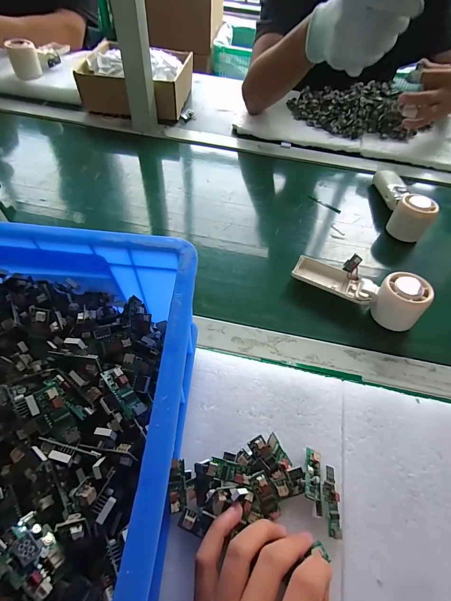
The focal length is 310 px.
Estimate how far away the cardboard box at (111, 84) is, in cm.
68.8
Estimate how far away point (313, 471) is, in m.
0.259
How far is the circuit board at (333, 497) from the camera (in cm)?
25.3
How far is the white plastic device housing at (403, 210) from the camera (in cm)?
51.5
